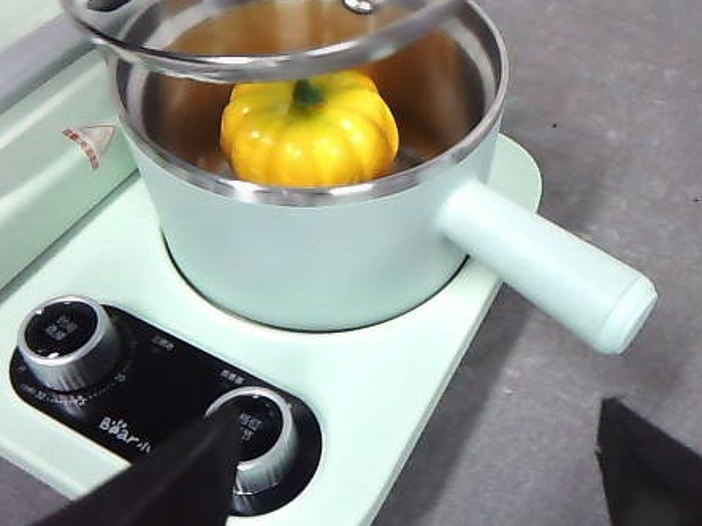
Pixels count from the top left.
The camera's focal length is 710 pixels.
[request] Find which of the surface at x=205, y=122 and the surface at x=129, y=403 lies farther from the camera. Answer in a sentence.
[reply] The surface at x=205, y=122, it's more distant.
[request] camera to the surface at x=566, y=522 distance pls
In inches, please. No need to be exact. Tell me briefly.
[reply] 12 inches from the camera.
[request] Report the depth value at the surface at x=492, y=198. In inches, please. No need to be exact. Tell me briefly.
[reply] Around 11 inches.
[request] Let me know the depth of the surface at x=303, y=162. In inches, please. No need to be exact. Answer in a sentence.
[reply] The surface at x=303, y=162 sits about 12 inches away.
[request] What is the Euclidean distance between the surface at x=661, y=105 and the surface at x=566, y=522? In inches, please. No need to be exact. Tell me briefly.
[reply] 12 inches or so.
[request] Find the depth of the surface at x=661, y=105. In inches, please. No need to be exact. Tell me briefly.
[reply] 19 inches or so.
